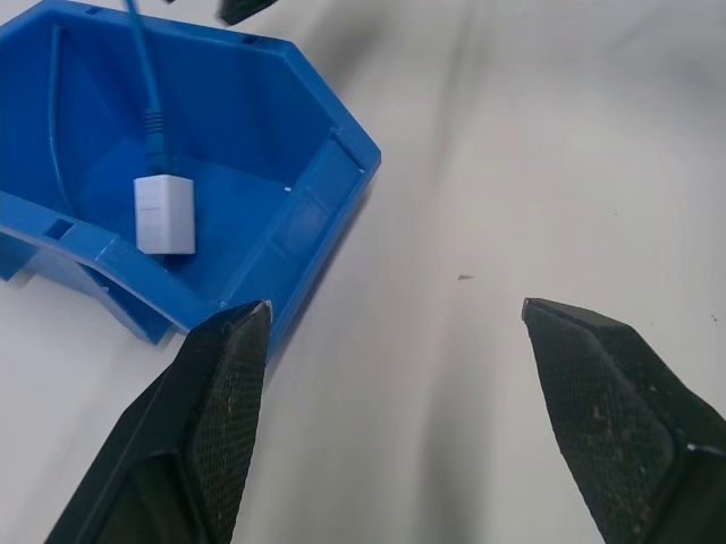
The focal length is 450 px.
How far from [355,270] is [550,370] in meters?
0.148

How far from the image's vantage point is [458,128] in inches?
11.16

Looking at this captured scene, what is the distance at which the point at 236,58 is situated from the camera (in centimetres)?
19.6

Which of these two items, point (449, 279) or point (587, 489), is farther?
point (449, 279)

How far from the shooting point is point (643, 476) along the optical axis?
6.2 centimetres

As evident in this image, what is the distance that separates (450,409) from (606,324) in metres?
0.122

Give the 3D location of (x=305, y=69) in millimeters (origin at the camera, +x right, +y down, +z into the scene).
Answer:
(-25, -88, 192)

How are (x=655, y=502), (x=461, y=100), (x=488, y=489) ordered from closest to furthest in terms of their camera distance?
(x=655, y=502) < (x=488, y=489) < (x=461, y=100)

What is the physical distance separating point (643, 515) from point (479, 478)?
120 millimetres

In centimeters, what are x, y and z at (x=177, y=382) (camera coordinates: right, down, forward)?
(-2.8, 1.6, 6.7)

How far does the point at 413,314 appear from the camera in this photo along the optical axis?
215 mm

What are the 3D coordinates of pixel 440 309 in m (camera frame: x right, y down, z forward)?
(0.037, 0.017, 0.216)

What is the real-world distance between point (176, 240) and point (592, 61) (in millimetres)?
305

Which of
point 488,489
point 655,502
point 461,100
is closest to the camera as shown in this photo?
point 655,502

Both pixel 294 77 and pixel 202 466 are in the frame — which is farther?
pixel 294 77

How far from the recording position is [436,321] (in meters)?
0.212

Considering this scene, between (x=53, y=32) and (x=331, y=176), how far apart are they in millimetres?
162

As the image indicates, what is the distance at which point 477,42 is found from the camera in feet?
1.089

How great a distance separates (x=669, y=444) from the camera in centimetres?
5.8

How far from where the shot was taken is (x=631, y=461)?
0.064 metres

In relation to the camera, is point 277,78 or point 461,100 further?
point 461,100

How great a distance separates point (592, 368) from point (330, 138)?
0.513ft

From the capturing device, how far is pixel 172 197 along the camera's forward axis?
0.206m
